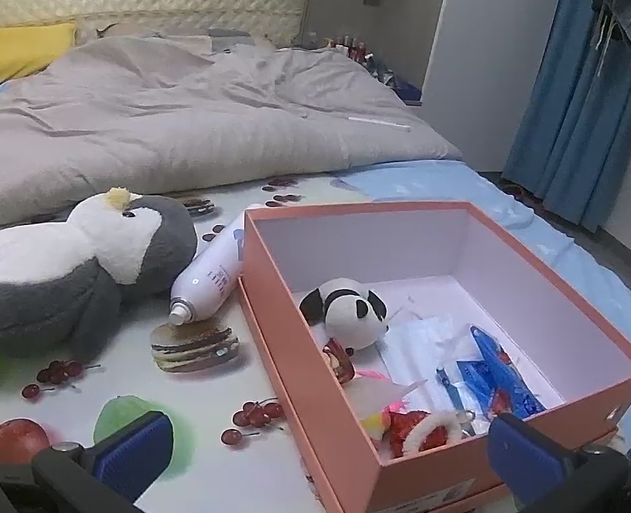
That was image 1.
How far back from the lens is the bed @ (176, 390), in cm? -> 45.4
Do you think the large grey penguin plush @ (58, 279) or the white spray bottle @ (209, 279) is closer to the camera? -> large grey penguin plush
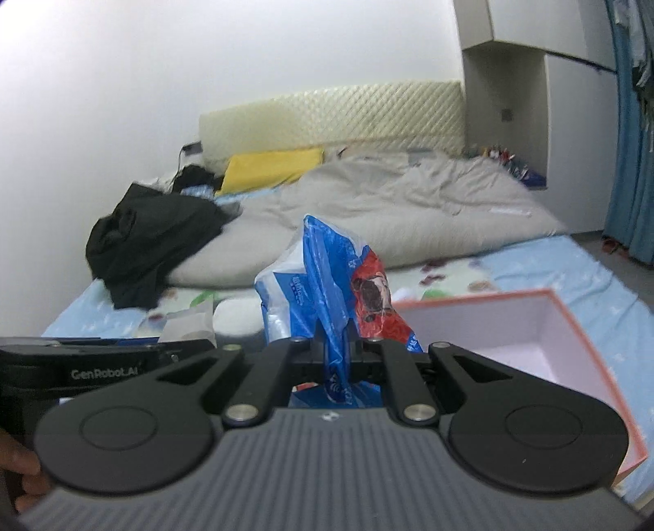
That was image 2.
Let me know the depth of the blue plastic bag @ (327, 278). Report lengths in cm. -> 14.8
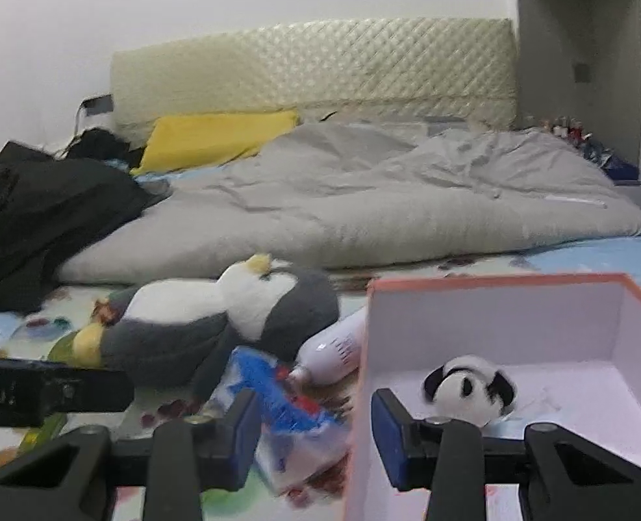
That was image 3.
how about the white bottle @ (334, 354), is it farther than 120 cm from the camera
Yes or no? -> no
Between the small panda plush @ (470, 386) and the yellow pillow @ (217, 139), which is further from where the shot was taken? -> yellow pillow
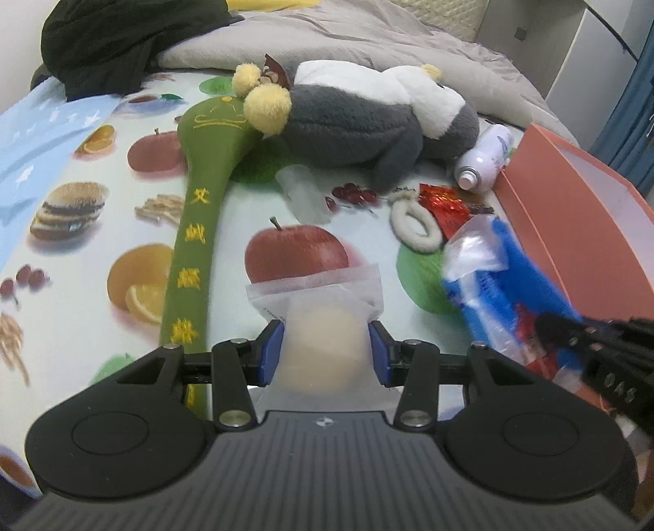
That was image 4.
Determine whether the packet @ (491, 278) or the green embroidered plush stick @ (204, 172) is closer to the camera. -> packet
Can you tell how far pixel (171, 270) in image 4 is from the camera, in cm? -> 18.8
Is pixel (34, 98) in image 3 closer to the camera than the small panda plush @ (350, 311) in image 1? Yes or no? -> no
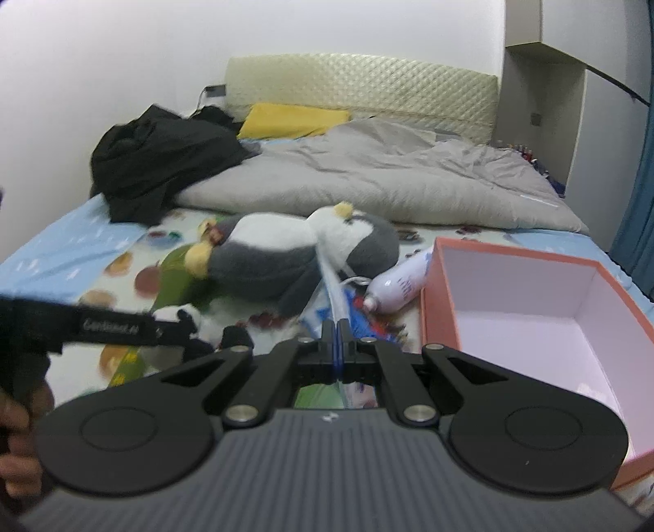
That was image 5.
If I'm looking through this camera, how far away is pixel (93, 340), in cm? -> 11.1
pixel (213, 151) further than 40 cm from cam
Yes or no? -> yes
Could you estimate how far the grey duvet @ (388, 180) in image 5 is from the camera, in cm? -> 70.5
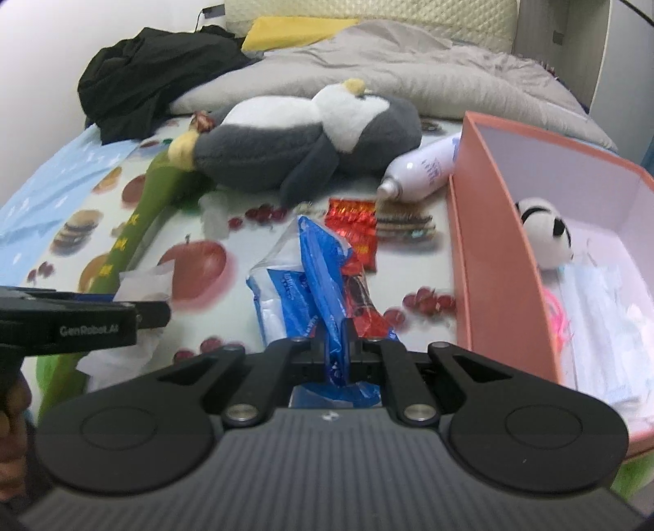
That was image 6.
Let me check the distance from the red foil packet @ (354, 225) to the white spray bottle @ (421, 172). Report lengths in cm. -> 10.4
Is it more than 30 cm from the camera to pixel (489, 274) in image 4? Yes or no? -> no
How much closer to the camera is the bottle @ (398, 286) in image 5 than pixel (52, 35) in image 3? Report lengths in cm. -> 152.3
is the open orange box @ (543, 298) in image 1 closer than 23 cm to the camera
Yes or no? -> no
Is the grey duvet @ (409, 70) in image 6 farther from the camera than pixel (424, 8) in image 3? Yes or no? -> no
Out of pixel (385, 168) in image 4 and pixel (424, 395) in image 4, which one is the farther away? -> pixel (385, 168) in image 4
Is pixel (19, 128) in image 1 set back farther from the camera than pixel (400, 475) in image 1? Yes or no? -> yes
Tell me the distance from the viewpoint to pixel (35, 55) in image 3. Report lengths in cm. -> 197.8
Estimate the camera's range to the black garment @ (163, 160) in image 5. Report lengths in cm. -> 68.2
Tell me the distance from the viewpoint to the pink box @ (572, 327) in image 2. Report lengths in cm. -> 33.3
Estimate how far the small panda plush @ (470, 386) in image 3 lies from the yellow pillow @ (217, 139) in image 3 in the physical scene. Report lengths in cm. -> 164.9
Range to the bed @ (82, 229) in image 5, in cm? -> 61.9
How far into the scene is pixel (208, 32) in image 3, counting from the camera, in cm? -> 197.3
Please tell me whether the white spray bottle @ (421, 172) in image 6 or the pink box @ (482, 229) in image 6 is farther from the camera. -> white spray bottle
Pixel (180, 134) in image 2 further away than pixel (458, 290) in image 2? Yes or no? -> yes
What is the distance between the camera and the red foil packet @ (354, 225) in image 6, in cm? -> 31.9
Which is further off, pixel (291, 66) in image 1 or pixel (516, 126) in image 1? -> pixel (516, 126) in image 1
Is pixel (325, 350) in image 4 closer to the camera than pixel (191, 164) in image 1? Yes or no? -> yes
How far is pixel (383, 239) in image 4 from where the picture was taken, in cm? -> 28.2
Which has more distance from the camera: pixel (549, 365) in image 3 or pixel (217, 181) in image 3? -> pixel (217, 181) in image 3
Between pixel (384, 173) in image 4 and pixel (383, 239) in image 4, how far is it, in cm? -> 7.8
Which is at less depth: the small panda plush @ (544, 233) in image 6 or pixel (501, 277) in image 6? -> pixel (501, 277) in image 6
